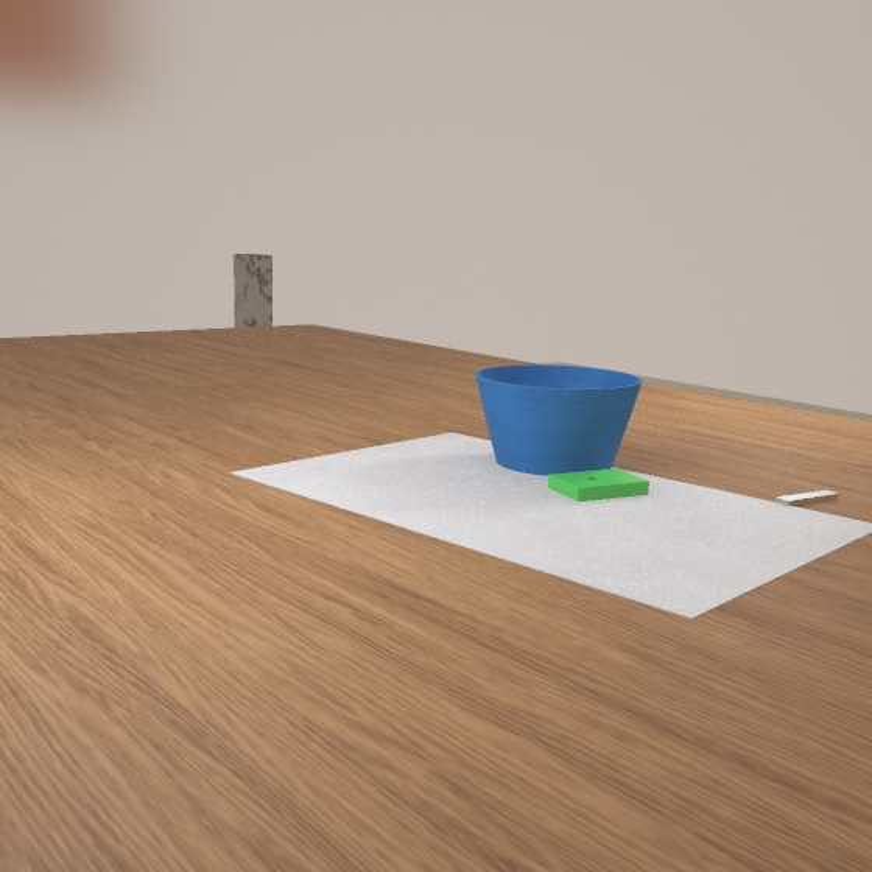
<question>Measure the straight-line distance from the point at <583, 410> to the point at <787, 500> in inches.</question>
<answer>7.5</answer>
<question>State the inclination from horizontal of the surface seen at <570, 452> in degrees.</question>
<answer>74</answer>
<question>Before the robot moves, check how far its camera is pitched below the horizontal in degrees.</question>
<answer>12</answer>
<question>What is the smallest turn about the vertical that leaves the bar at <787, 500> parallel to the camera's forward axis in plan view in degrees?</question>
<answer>60</answer>
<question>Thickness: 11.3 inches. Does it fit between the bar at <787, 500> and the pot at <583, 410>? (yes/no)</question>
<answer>no</answer>
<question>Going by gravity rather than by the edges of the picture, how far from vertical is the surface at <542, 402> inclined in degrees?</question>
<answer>14</answer>
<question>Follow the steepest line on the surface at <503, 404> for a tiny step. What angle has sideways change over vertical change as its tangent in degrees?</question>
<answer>15</answer>
